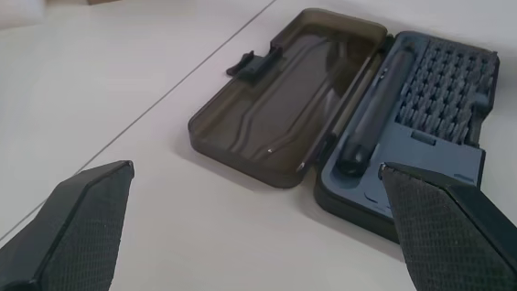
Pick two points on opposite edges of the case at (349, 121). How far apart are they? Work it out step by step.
Actual size ≈ 17.5 cm
Opposite edges: (222, 89), (484, 156)
Apparent size = √((484 - 222)² + (156 - 89)²) = 270 px
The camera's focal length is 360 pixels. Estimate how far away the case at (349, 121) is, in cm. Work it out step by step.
Depth = focal length · actual size / apparent size = 360 · 17.5 / 270 = 23.3 cm
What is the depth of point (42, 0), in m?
0.38
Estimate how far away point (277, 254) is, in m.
0.19
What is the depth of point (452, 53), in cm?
28.4
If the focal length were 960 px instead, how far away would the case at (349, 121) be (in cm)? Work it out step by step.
Depth = focal length · actual size / apparent size = 960 · 17.5 / 270 = 62.2 cm
